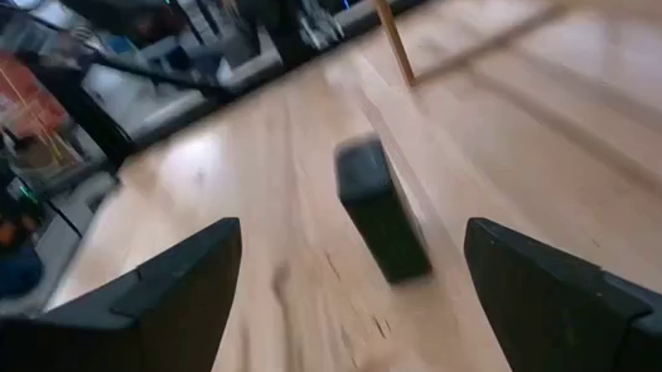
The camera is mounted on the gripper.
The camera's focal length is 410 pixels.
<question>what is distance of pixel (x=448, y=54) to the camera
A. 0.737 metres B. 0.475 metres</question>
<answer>B</answer>
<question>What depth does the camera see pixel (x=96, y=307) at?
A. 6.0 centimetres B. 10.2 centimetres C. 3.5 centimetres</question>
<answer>A</answer>
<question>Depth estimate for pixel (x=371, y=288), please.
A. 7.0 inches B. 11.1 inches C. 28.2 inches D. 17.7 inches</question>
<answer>B</answer>
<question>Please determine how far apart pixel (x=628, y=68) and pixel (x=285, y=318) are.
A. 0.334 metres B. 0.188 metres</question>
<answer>A</answer>
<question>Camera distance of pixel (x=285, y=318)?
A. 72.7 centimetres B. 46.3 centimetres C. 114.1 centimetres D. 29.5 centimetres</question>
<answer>D</answer>
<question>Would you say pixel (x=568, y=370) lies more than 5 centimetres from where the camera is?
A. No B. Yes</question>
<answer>B</answer>
